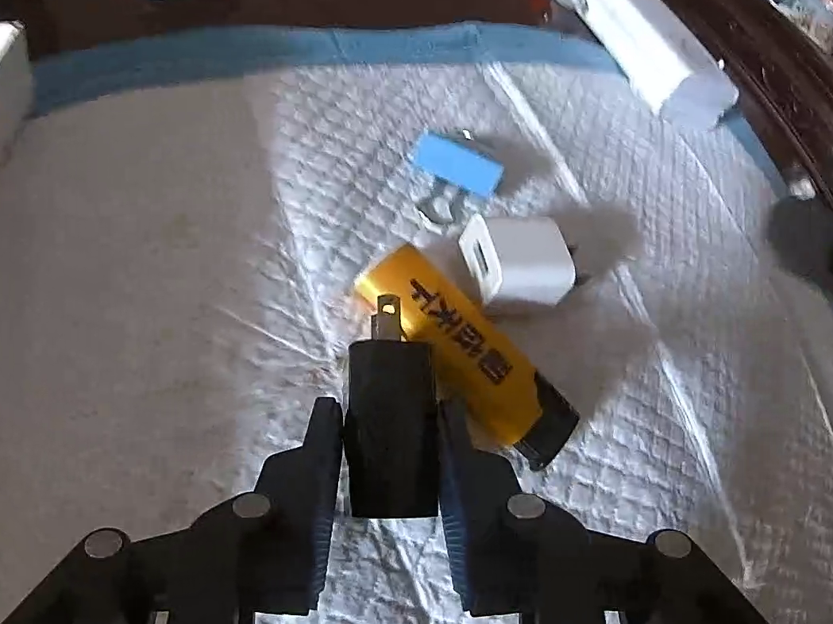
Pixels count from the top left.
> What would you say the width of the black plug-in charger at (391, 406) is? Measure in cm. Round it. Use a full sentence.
Width-wise, the black plug-in charger at (391, 406) comes in at 2 centimetres.
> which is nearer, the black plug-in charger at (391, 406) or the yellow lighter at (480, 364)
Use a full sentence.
Out of the black plug-in charger at (391, 406) and the yellow lighter at (480, 364), closest to the camera is the black plug-in charger.
